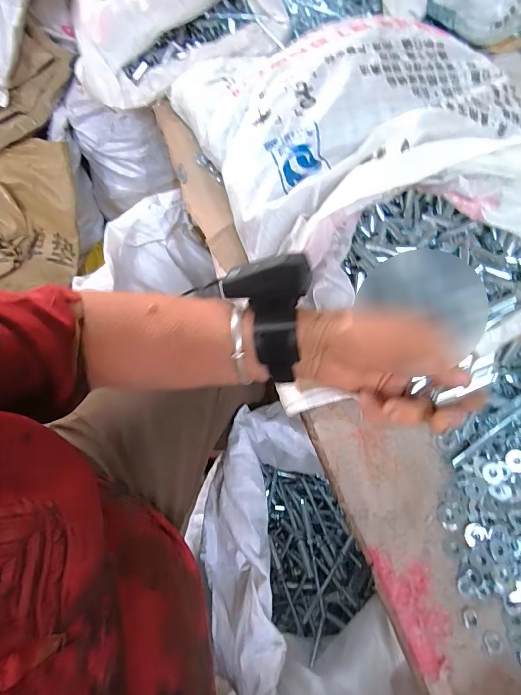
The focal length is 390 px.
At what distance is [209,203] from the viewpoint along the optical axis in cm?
55.0

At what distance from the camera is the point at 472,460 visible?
376 mm

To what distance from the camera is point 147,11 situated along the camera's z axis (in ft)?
2.042

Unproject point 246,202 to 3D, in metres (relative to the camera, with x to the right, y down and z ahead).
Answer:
(-0.015, -0.166, 0.449)

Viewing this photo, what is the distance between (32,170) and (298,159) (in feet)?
2.019

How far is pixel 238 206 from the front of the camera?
456 mm

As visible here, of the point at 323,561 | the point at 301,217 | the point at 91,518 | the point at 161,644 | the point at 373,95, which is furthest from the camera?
the point at 323,561

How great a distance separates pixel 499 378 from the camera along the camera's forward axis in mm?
421

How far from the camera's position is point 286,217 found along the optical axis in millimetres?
421

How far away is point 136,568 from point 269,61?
0.605 metres

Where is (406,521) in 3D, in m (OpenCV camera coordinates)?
(0.131, 0.155, 0.351)

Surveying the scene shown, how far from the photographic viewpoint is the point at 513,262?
44.7cm

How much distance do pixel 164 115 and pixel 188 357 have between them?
0.521m

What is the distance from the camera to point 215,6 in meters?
0.692

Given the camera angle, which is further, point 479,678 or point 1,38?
point 1,38

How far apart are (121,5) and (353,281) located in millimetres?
616

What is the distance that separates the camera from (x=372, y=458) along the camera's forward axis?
38.0cm

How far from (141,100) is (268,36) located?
0.834 ft

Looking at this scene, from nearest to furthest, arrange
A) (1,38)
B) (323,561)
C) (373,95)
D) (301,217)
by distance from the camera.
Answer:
1. (301,217)
2. (373,95)
3. (323,561)
4. (1,38)

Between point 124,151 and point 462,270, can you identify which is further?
point 124,151

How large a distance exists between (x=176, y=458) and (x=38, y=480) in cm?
21.1

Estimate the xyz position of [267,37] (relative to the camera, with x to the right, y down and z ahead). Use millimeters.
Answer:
(12, -541, 679)

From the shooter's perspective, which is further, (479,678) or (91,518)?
(479,678)
